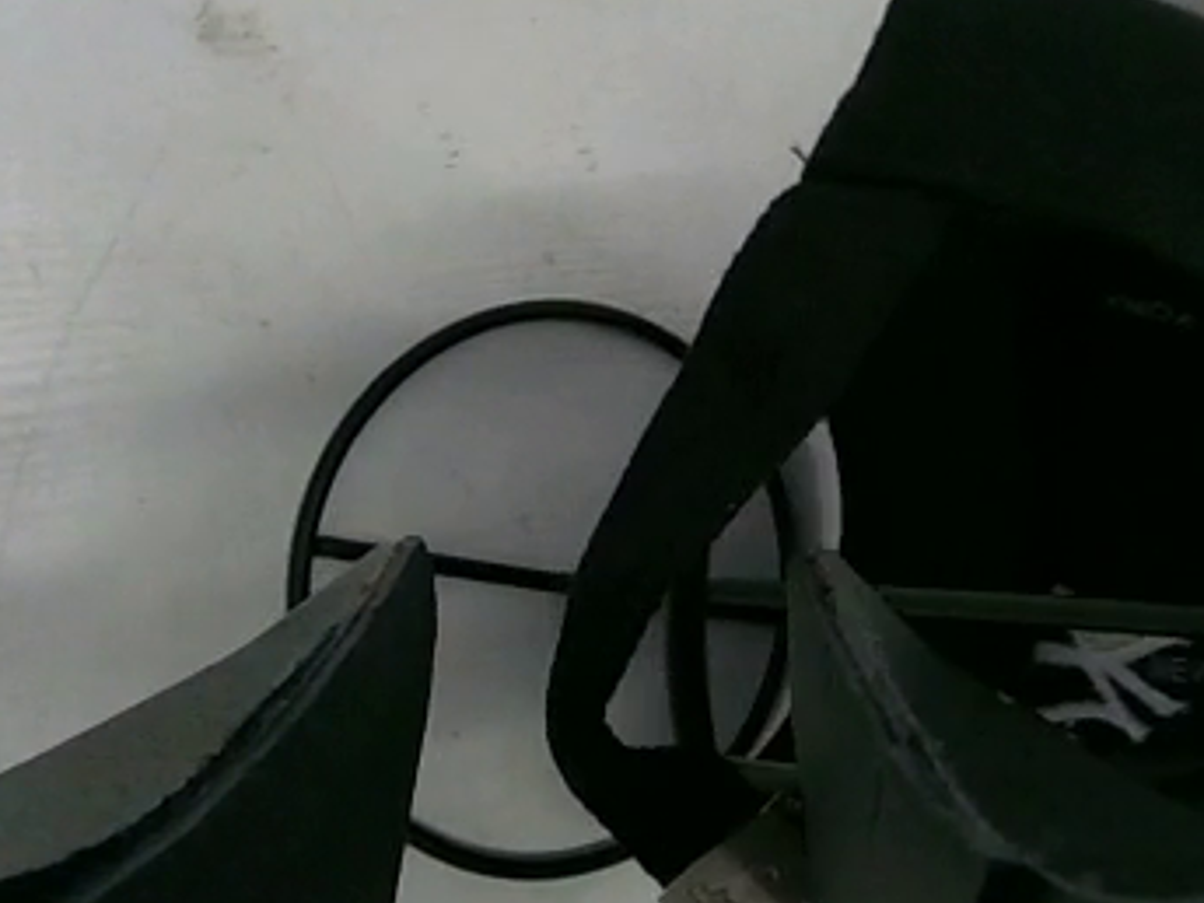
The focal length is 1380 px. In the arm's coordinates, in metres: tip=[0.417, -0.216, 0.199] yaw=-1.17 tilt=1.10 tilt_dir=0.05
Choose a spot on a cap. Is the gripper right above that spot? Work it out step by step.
Cap: pixel (1100, 187)
Going straight down, the gripper lands at: (615, 569)
Offset right in the image: about 0.043 m
Offset up in the image: about 0.042 m
Image right, in the arm's axes = (cos(yaw), sin(yaw)) = (cos(-1.17), sin(-1.17)) = (0.390, -0.921)
Image up, in the arm's axes = (-sin(yaw), cos(yaw)) = (0.921, 0.390)
Move = offset right * image right + offset up * image up = 0.043 * (0.390, -0.921) + 0.042 * (0.921, 0.390) = (0.055, -0.023) m
Target = tip + move = (0.417, -0.216) + (0.055, -0.023) = (0.472, -0.239) m
Distance to move = sqrt(0.055^2 + (-0.023)^2) = 0.060 m
Lined up (within 0.02 m)? 0.060 >= 0.02, so no
